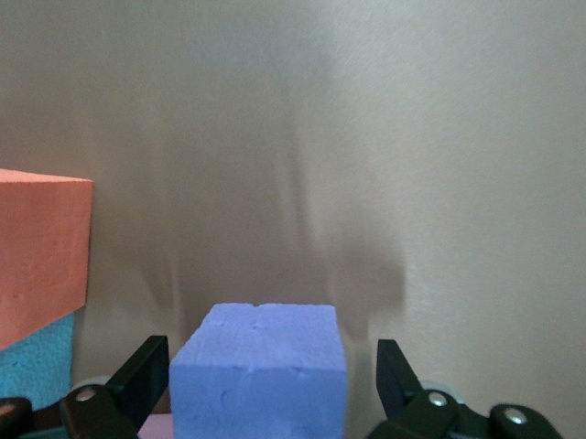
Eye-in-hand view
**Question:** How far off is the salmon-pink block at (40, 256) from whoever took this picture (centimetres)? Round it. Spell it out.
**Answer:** fourteen centimetres

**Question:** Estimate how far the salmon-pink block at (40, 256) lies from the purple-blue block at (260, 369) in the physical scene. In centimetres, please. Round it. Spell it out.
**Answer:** ten centimetres

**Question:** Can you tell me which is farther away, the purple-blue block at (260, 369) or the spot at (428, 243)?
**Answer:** the spot at (428, 243)

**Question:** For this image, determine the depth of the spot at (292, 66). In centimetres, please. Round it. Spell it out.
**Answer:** sixteen centimetres

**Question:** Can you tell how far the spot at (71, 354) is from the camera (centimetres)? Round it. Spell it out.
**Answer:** eighteen centimetres

